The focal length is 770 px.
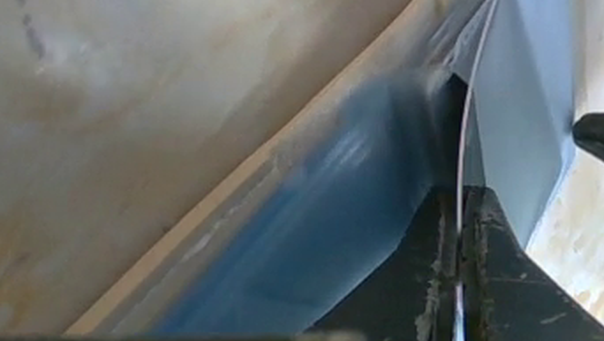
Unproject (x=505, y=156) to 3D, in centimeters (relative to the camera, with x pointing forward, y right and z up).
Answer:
(17.7, 4.8, 0.3)

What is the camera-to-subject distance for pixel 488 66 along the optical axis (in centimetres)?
16.0

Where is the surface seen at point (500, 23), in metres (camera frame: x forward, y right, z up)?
(0.162, 0.043, 0.032)

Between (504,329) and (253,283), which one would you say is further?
(253,283)

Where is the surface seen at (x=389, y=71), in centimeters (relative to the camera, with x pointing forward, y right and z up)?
(13.9, 1.6, 1.8)

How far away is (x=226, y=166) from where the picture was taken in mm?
124

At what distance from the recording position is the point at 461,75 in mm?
153

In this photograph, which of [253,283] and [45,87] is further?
[253,283]

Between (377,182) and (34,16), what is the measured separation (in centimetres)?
6.8

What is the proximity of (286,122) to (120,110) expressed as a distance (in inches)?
1.24

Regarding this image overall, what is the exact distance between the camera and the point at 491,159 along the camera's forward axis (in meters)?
0.171

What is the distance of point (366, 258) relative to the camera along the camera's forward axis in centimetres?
14.6

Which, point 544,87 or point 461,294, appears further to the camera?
point 544,87

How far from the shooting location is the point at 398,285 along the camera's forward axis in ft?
0.313

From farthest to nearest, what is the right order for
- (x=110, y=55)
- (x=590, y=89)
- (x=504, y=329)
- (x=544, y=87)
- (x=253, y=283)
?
(x=590, y=89), (x=544, y=87), (x=253, y=283), (x=110, y=55), (x=504, y=329)

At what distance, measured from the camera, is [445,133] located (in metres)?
0.153

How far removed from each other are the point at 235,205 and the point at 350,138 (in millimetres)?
25

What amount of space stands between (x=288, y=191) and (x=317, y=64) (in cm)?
2.2

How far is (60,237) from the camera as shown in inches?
4.22

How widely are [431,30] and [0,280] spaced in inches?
3.28

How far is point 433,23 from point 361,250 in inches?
1.78

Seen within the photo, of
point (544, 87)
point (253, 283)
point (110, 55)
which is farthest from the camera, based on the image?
point (544, 87)

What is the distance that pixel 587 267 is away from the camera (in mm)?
264
